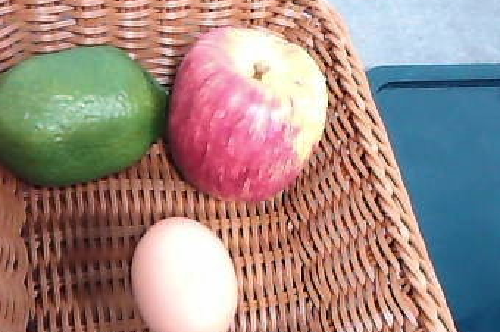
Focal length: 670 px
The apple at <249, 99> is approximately 6.8 cm in width.
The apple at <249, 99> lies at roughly 27.3 cm from the camera.
